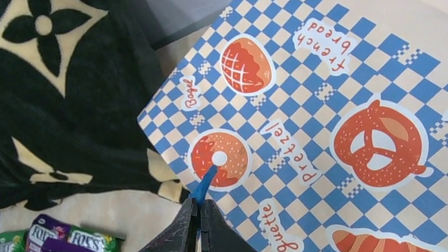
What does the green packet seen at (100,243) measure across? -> 32 millimeters
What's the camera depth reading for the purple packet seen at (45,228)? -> 629 millimeters
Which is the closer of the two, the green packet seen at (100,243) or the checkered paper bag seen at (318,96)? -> the checkered paper bag
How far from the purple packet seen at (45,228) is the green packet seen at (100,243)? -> 195 millimeters
